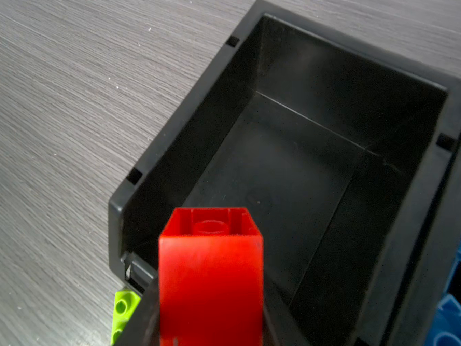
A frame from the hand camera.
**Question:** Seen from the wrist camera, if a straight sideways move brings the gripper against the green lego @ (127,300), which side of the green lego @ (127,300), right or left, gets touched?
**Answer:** Right

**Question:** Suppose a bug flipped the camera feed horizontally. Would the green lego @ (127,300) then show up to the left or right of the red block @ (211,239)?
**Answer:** Right

